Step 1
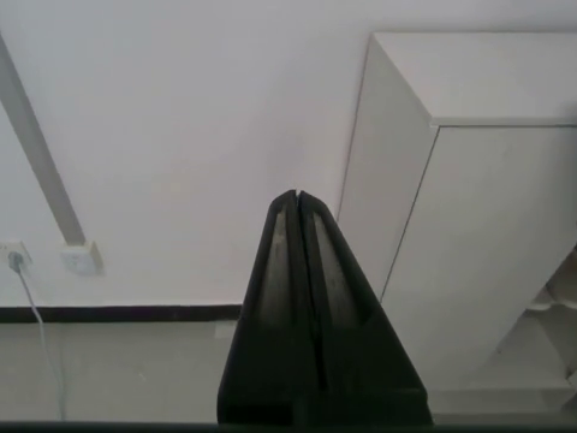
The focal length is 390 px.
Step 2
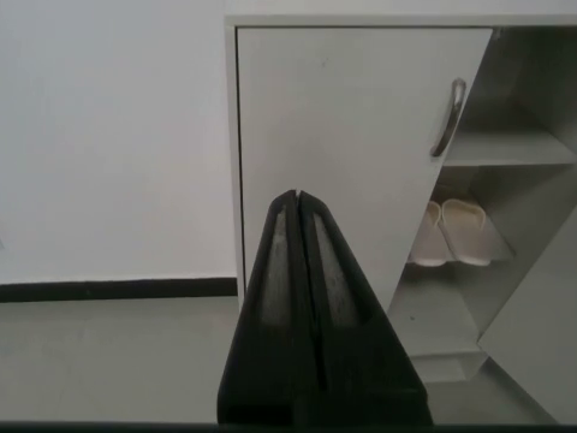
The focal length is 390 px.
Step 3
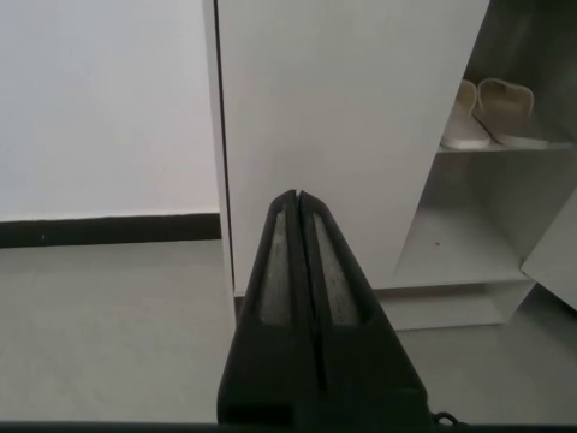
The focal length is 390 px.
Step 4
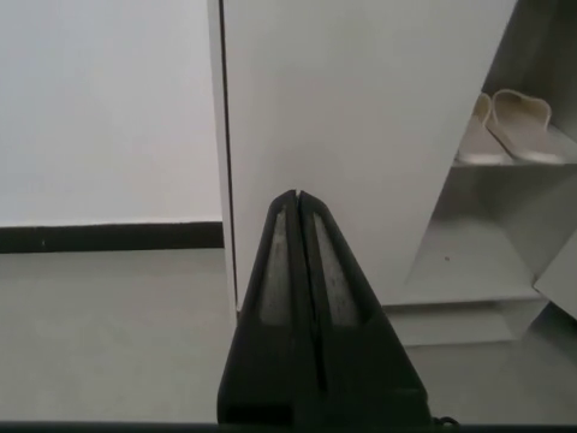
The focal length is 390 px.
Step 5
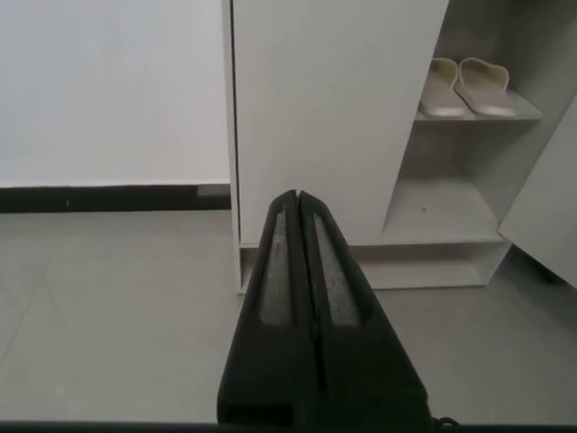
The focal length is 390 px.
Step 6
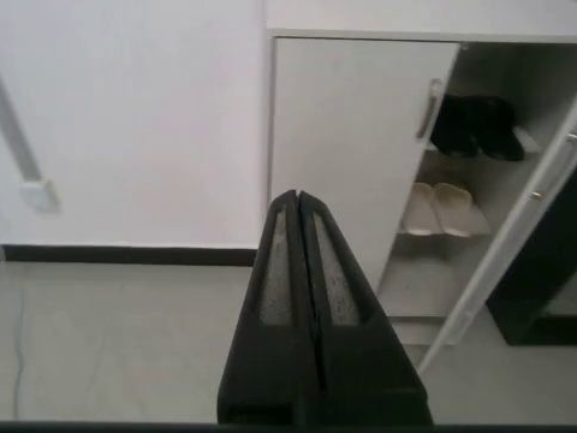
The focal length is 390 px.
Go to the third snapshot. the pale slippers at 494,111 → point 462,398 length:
43.5 centimetres
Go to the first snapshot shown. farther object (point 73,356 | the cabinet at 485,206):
point 73,356
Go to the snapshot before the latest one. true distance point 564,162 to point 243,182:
44.9 centimetres
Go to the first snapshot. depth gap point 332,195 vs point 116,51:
20.8 centimetres
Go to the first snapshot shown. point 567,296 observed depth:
70.5 centimetres
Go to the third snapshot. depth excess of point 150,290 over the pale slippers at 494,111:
15.4 centimetres
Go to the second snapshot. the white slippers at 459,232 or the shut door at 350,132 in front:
the shut door
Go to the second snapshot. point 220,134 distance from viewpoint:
67.6 centimetres
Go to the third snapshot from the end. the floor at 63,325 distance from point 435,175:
63.7 centimetres
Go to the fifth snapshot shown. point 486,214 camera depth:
73.3 centimetres
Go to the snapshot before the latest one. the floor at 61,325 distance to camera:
66.4 centimetres
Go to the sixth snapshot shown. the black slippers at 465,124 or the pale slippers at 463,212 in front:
the black slippers
